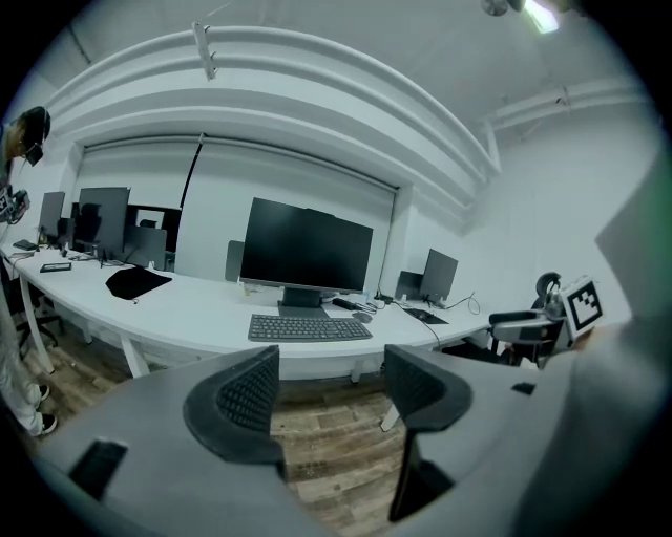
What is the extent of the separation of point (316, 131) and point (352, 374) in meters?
1.985

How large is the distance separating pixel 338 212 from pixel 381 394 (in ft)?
5.231

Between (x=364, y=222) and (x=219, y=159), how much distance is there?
4.346ft

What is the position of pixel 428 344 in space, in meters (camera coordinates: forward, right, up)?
(0.619, 0.417, -0.348)

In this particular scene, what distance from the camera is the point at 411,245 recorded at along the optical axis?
1.331 metres

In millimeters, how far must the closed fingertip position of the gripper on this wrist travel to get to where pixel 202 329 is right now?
503

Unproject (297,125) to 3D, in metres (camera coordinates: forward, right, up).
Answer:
(0.884, -0.275, 1.013)

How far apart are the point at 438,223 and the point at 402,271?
748mm

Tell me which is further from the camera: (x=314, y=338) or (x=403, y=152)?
(x=403, y=152)

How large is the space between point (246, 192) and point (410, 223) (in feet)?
4.467

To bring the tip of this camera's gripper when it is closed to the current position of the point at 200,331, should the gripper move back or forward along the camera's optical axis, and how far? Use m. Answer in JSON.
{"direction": "forward", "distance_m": 0.249}

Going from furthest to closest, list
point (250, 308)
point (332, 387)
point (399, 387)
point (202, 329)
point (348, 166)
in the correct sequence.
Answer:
point (348, 166)
point (332, 387)
point (250, 308)
point (202, 329)
point (399, 387)

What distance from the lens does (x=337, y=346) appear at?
47.4 cm

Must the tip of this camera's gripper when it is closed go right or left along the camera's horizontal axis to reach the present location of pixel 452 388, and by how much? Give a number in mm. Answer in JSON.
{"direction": "right", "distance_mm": 33}

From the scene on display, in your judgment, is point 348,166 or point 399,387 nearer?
point 399,387

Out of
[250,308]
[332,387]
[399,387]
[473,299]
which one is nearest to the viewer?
[399,387]

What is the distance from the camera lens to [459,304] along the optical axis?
1550 mm

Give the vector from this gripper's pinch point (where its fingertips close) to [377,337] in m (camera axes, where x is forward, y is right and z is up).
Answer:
(0.473, 0.152, -0.219)

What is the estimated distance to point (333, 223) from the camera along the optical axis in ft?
2.214

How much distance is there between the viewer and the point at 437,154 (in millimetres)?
1208

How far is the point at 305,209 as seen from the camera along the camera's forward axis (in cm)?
62.2

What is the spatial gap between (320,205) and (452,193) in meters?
1.513

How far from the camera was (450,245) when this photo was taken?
5.275 ft

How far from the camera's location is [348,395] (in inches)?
41.44

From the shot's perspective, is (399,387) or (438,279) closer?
(399,387)

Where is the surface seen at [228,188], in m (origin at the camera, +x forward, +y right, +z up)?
(0.988, -0.814, 0.602)

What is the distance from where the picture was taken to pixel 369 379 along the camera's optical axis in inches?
50.26
